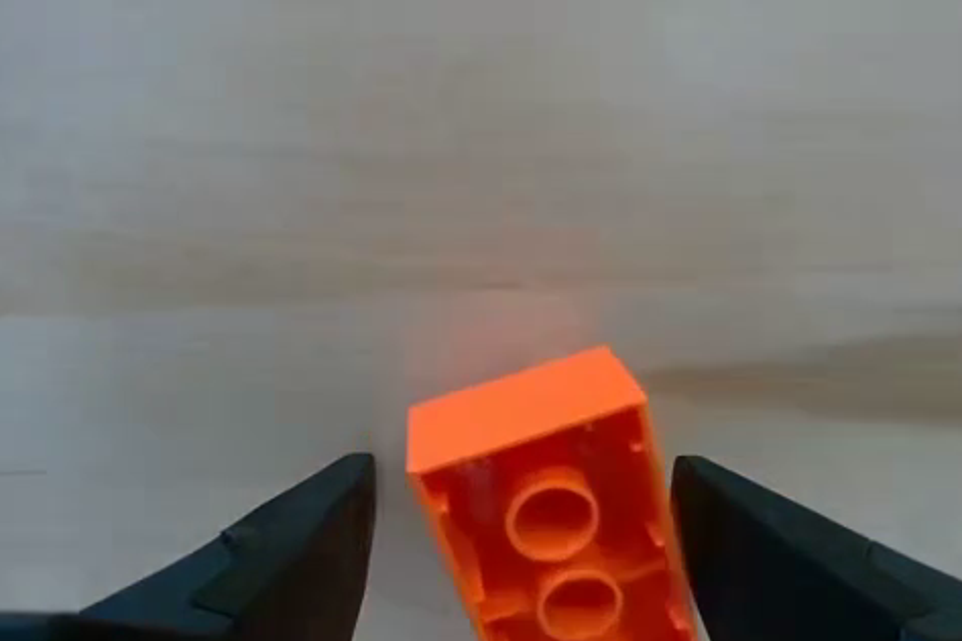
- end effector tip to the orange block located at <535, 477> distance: 22 mm
